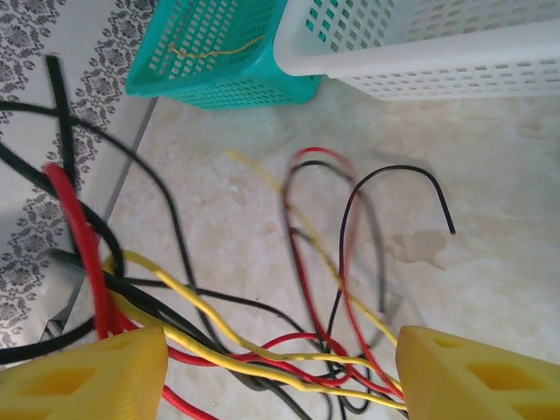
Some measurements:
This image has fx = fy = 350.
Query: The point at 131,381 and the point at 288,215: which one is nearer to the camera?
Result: the point at 131,381
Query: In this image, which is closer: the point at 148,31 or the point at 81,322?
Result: the point at 148,31
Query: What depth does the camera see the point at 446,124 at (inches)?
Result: 10.4 in
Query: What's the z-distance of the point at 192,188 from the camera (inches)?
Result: 17.9 in
